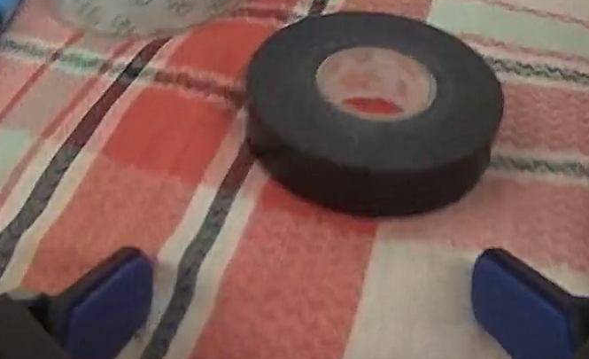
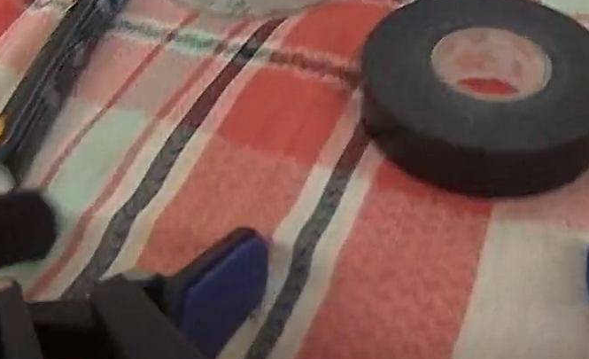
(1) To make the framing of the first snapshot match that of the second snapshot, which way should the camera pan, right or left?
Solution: left
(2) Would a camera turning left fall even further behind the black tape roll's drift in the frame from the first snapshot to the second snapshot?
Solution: yes
